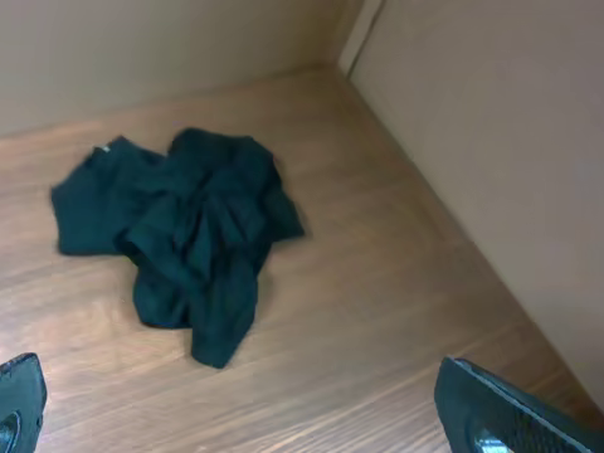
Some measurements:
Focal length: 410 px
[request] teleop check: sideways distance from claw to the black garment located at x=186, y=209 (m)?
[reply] left: 0.075
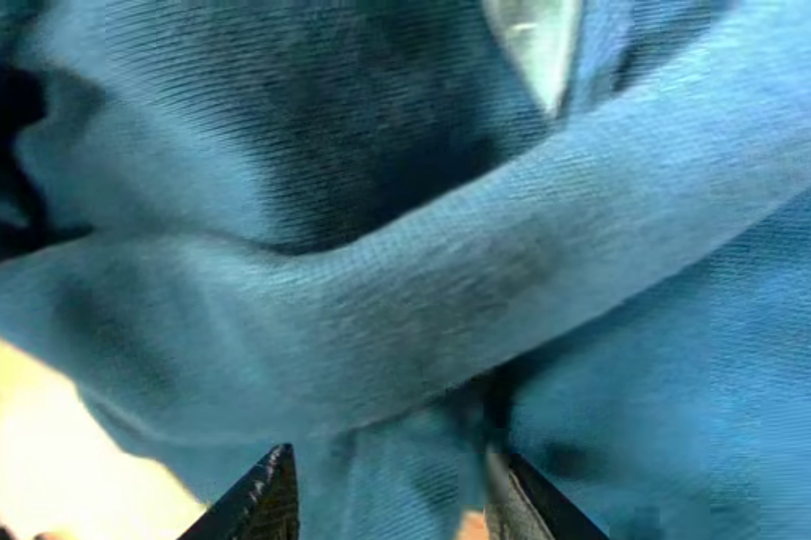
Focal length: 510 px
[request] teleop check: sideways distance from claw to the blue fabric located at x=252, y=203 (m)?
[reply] left: 0.025
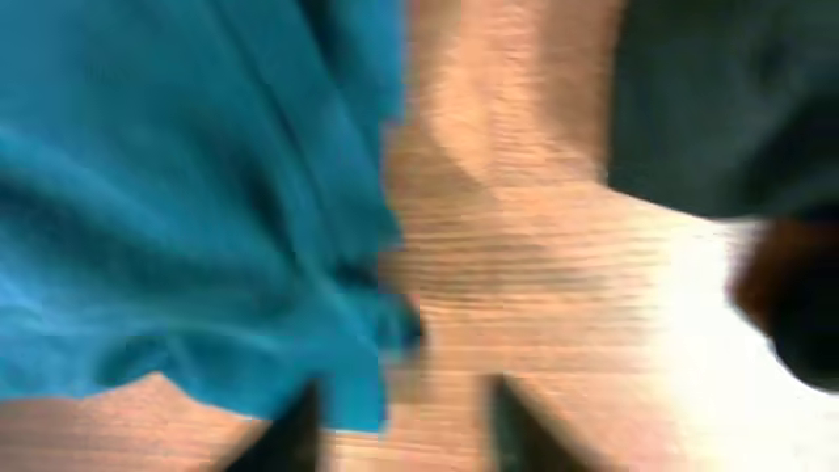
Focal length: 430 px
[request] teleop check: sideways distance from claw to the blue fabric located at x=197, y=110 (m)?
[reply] left: 0.071
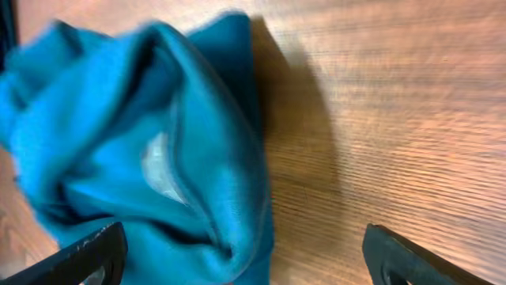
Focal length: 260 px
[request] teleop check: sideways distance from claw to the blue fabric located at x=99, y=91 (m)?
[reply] left: 0.086
